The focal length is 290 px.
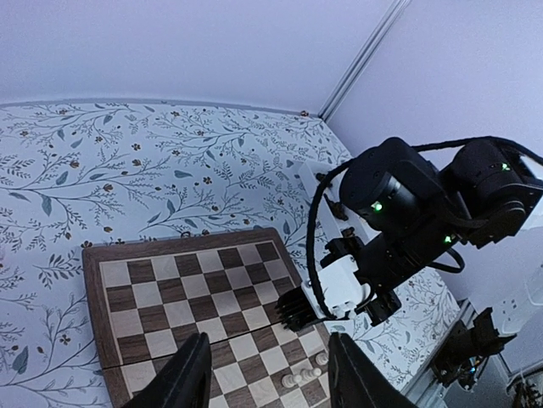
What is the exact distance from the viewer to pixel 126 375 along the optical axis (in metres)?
0.23

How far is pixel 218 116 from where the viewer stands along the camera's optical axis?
2.102ft

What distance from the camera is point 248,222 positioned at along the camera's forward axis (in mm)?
474

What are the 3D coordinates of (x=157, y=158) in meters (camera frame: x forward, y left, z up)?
(0.471, 0.193, 0.071)

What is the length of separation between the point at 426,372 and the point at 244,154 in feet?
1.85

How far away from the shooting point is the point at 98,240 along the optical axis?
1.089 feet

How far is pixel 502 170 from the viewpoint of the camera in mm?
182

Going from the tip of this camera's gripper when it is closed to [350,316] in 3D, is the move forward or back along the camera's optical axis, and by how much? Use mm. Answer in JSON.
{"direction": "forward", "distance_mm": 135}

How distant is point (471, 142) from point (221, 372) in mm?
346

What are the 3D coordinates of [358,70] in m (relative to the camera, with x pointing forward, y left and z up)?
(0.822, -0.282, 0.405)

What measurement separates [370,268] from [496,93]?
618 mm

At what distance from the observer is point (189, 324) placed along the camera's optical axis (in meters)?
0.30

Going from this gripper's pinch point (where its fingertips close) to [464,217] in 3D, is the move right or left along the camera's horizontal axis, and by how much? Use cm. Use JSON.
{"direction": "right", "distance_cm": 15.5}

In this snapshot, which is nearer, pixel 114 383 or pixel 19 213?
pixel 114 383

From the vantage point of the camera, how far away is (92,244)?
32.4 centimetres

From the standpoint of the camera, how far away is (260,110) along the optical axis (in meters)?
0.75

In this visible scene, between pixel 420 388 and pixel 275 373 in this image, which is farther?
pixel 420 388

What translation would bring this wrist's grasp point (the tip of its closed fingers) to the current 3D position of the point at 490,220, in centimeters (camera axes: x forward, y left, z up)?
(8.5, -17.1, 3.6)

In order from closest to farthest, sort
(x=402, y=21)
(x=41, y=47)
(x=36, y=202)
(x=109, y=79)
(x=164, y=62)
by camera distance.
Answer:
(x=36, y=202)
(x=41, y=47)
(x=109, y=79)
(x=164, y=62)
(x=402, y=21)

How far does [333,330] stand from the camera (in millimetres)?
405

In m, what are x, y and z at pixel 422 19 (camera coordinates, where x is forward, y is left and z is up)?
(0.634, -0.438, 0.512)

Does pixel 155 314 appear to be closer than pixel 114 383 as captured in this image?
No

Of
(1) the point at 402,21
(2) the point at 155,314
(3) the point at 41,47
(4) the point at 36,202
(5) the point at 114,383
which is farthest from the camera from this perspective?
(1) the point at 402,21

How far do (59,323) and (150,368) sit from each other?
11.7 centimetres

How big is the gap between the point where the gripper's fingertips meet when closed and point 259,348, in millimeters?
254

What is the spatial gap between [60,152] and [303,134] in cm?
58.3

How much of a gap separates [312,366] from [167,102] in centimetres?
58.7
